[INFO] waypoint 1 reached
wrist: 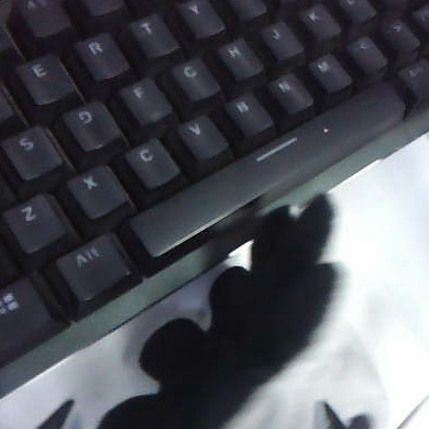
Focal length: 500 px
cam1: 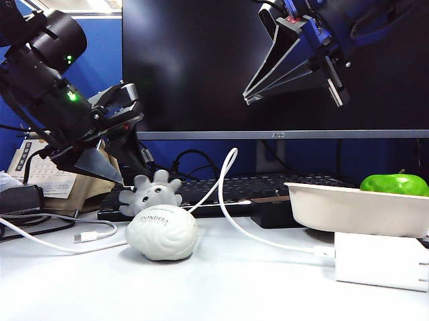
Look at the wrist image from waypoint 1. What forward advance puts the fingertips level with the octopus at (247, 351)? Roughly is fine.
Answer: 68 mm
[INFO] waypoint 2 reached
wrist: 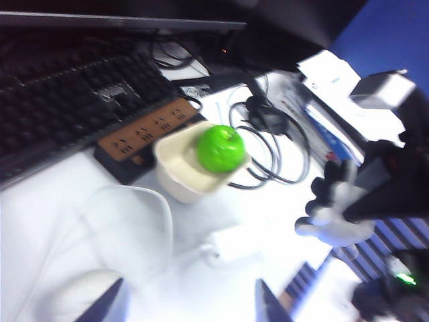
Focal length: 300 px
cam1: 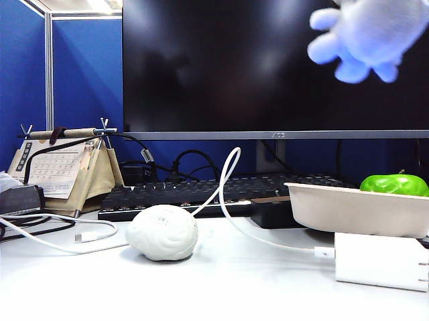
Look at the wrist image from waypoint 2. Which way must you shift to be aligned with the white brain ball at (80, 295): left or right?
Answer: left
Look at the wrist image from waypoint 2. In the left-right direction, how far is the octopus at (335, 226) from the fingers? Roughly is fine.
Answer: 116 mm right
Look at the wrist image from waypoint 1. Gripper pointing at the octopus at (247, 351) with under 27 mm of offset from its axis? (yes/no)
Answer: no
